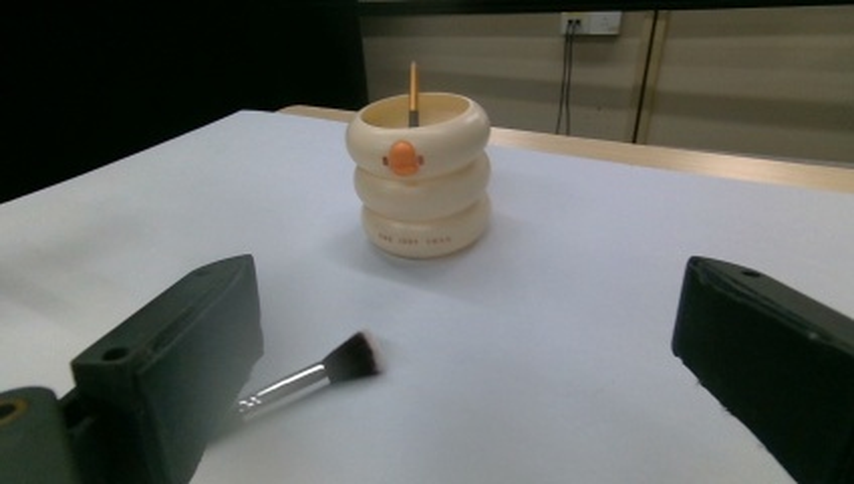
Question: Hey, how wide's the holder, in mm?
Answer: It measures about 94 millimetres.

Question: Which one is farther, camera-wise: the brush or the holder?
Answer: The holder is the farther one.

